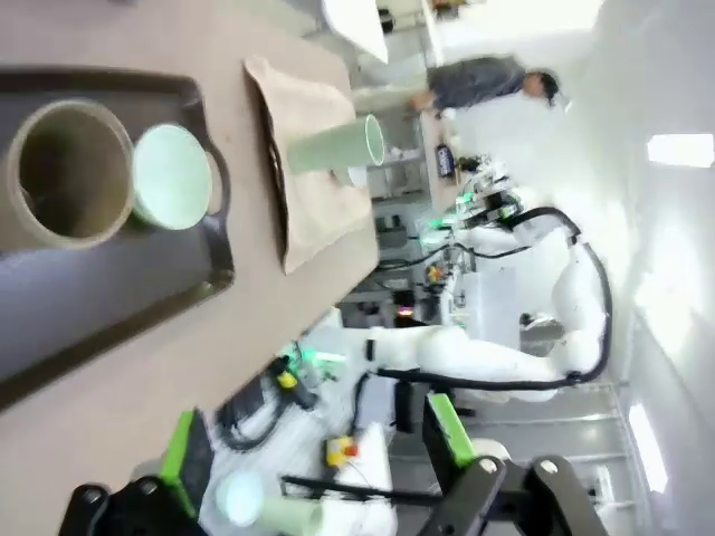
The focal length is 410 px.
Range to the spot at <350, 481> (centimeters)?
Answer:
108
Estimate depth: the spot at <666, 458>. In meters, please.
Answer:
2.20
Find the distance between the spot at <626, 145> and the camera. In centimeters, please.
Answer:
330
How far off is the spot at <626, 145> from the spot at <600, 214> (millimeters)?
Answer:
1372
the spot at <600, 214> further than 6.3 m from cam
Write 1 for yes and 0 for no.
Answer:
0
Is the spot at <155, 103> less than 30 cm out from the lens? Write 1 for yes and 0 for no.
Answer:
0
